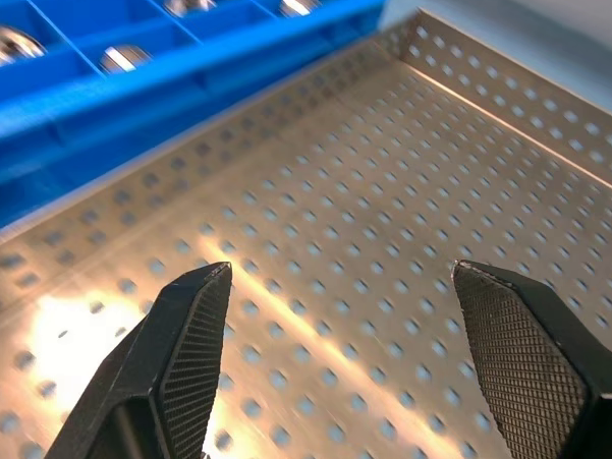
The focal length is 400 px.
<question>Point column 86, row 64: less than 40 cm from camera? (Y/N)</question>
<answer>Y</answer>
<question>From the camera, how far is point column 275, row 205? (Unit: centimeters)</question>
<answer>Roughly 25.1 cm from the viewpoint.</answer>
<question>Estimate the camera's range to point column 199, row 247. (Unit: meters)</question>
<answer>About 0.225 m.</answer>
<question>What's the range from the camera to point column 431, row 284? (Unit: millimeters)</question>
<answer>Maybe 237 mm.</answer>
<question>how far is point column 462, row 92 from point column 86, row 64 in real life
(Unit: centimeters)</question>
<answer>29.4 cm or so.</answer>
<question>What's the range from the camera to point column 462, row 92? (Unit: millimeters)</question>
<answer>I'd say 353 mm.</answer>
